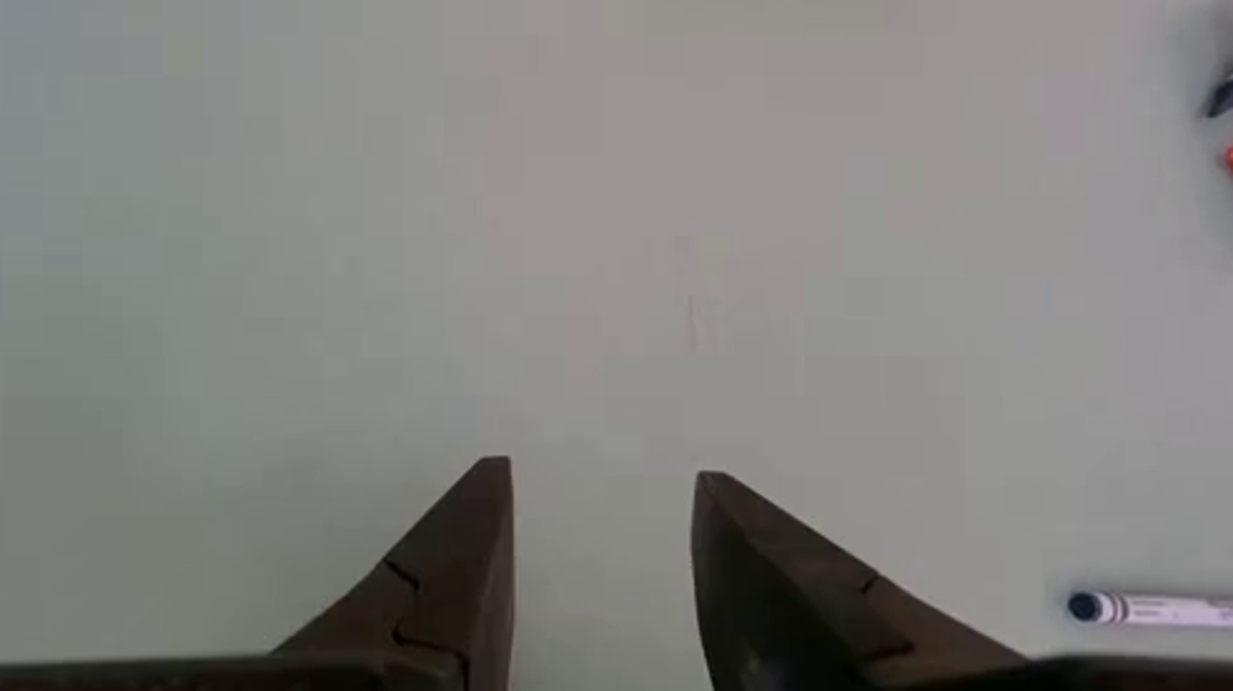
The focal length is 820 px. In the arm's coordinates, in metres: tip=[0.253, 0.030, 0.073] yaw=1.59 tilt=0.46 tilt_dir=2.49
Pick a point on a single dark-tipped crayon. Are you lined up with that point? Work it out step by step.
Single dark-tipped crayon: at (1174, 609)
Where the gripper would land: (463, 447)
Error right in the image ~ 0.227 m
Error up in the image ~ -0.057 m
Image right, in the arm's axes = (cos(yaw), sin(yaw)) = (cos(1.59), sin(1.59)) = (-0.019, 1.000)
Image up, in the arm's axes = (-sin(yaw), cos(yaw)) = (-1.000, -0.019)
Move = error right * image right + error up * image up = 0.227 * (-0.019, 1.000) + (-0.057) * (-1.000, -0.019) = (0.053, 0.228) m
New position = tip + move = (0.253, 0.030) + (0.053, 0.228) = (0.306, 0.258) m
Distance to move = sqrt(0.053**2 + 0.228**2) = 0.234 m
Lined up (within 0.02 m)? 0.234 >= 0.02, so no
